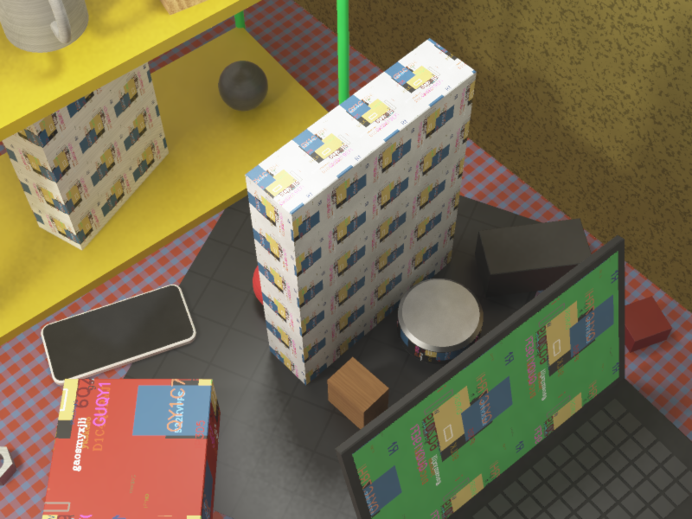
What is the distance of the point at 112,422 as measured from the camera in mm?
972

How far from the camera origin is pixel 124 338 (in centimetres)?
109.3

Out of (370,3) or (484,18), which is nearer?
(484,18)

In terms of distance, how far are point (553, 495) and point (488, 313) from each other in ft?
0.673

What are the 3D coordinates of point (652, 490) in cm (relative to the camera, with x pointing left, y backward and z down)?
(-28.3, -99.8, 21.2)

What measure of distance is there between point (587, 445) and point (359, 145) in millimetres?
381

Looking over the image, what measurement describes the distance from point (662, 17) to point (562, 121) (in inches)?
10.66

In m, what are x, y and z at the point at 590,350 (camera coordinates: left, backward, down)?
(-0.223, -0.990, 0.083)

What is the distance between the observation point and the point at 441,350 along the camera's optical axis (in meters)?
1.056

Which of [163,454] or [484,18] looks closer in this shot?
[163,454]

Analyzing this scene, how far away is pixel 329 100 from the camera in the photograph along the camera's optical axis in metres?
1.273

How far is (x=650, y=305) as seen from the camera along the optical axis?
3.580 ft

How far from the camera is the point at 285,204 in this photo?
2.720ft

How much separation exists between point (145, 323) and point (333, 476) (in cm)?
25.1

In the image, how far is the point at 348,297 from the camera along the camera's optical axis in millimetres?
1008

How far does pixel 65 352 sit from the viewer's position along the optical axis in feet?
3.560

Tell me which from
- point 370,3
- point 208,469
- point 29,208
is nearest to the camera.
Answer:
point 208,469
